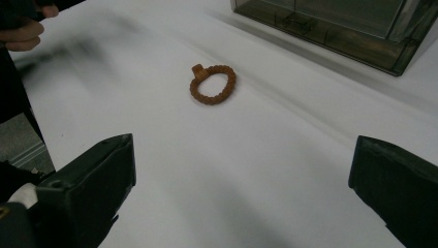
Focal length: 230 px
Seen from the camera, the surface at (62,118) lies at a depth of 26.5 centimetres.
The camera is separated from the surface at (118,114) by 25.1 centimetres.
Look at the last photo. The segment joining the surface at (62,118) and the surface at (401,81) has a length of 36.0 centimetres.
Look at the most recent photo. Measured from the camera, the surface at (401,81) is 20.4 centimetres away.
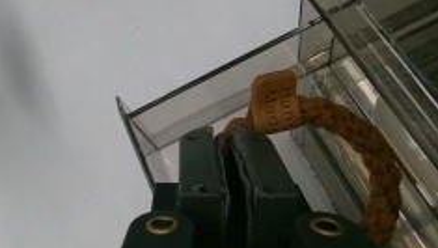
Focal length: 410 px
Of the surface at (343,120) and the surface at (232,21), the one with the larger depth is the surface at (232,21).
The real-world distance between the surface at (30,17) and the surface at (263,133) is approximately 23.4 centimetres.
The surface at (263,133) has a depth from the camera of 9.5 centimetres.
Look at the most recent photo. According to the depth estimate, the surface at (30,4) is 27.3 centimetres from the camera.
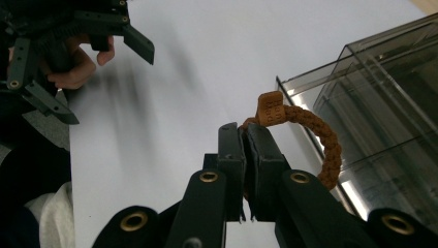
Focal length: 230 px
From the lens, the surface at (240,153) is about 7.7 centimetres away.
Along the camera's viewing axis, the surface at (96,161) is 27.5 centimetres out.
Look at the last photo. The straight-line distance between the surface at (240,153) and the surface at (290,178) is 1.8 centimetres.
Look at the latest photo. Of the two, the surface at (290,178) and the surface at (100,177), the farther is the surface at (100,177).
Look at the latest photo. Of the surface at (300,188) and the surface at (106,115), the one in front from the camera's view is the surface at (300,188).
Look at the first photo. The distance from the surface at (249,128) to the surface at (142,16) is 30.9 centimetres.
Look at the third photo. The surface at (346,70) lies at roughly 18.9 centimetres from the camera.
